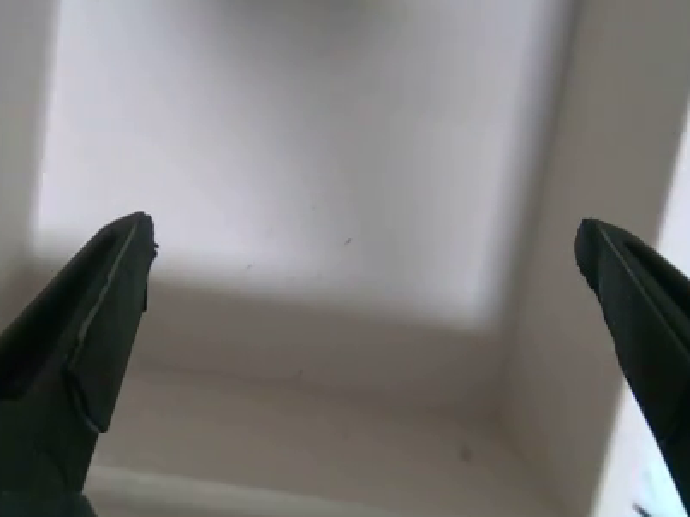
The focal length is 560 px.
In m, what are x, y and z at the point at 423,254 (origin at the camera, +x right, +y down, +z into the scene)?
(0.050, -0.003, 0.361)

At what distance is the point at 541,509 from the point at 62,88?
352 mm

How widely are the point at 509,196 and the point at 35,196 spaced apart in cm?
30.1

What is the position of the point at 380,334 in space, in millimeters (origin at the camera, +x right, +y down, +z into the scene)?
(23, 49, 366)

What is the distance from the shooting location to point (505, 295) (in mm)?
363

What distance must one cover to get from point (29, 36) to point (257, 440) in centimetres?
26.8

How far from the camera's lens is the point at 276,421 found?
306mm

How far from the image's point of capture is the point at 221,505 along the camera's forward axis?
0.754 ft

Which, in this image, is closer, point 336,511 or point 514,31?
point 336,511

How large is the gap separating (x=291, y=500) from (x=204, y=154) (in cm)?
21.0

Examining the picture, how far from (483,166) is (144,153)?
0.21m

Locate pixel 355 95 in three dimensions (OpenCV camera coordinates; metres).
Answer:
(0.006, -0.102, 0.345)

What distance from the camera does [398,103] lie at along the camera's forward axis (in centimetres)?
34.7

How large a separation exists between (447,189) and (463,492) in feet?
0.59

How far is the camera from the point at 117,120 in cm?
34.1

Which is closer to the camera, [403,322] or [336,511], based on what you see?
[336,511]

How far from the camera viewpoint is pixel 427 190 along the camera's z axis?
35.5 cm

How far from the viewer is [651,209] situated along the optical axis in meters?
0.23

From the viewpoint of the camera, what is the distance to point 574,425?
270 mm

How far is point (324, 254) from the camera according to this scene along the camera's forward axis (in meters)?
0.36
